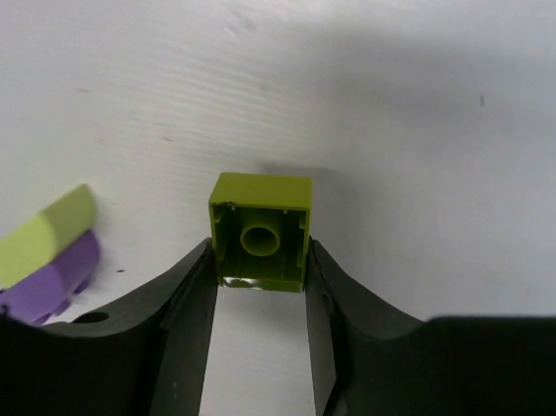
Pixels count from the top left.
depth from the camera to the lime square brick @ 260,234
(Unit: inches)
5.7
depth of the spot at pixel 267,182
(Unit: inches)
5.4
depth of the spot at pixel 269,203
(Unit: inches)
5.0
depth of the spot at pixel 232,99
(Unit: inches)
6.1
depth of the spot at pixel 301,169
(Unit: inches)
6.5
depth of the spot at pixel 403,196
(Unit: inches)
6.4
